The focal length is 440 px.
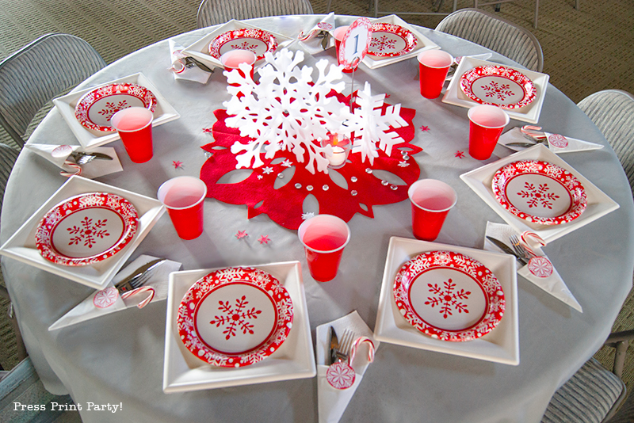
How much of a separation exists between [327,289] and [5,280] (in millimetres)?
690

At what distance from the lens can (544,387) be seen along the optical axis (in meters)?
0.80

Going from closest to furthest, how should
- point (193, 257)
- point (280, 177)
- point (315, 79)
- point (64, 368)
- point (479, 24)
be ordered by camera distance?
point (64, 368) → point (193, 257) → point (280, 177) → point (315, 79) → point (479, 24)

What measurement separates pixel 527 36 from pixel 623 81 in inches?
69.5

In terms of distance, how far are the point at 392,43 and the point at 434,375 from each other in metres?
1.20

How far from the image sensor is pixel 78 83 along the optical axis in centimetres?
170

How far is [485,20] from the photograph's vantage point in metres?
1.78

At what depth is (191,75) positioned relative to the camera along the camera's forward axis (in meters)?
1.45

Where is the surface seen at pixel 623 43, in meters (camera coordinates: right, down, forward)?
(2.28, -1.26, 3.26)

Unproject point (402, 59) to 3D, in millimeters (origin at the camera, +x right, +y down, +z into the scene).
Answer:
(298, -529, 1517)

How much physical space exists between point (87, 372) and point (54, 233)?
35cm

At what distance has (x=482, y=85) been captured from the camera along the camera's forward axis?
1403 mm

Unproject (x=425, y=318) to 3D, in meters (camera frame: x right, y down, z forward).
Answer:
(0.21, 0.21, 0.85)

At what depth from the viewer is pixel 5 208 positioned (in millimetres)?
1053

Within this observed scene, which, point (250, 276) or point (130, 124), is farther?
point (130, 124)

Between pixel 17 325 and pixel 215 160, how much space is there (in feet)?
2.07

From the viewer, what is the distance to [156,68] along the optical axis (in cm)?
150

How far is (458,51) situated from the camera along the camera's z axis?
5.16ft

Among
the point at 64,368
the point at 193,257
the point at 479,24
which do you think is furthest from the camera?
the point at 479,24

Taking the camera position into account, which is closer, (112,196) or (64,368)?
(64,368)

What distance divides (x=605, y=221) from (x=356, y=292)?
2.06 feet

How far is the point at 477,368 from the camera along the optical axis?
31.4 inches

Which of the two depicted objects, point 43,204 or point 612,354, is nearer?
point 43,204
